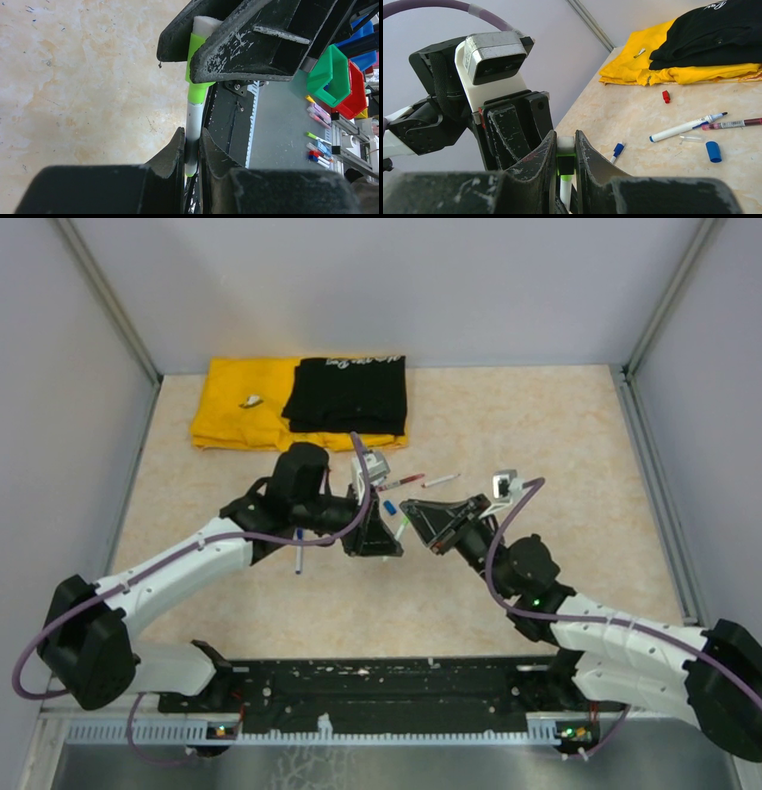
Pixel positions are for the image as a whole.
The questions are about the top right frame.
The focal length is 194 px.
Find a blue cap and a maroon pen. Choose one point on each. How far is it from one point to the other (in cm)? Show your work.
Blue cap: pixel (714, 152), depth ≈ 29.5 cm
Maroon pen: pixel (735, 124), depth ≈ 30.4 cm
Offset across the image ≈ 5.9 cm
Depth offset = 30.4 - 29.5 = 0.9 cm
Distance = √(offset across the image² + depth offset²) = √(5.9² + 0.9²) = 6.0 cm
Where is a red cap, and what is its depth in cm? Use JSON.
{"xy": [666, 96], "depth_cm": 44.4}
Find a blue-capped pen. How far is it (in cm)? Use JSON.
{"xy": [617, 150], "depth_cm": 44.4}
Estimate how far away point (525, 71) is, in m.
0.764
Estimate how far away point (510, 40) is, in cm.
15.5
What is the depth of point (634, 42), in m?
0.717
